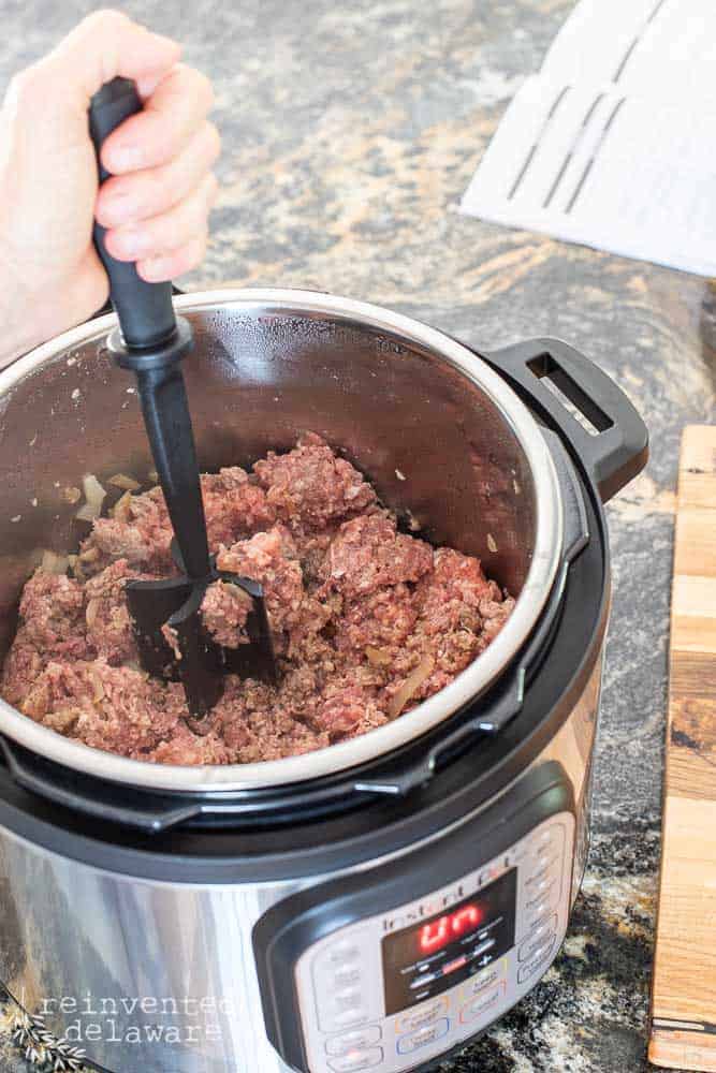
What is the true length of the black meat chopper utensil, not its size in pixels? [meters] Approximately 0.251 m.
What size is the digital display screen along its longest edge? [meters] Approximately 0.058 m.
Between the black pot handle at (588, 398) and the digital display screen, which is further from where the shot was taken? The black pot handle.
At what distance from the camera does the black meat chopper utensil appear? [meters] Approximately 0.686 m.
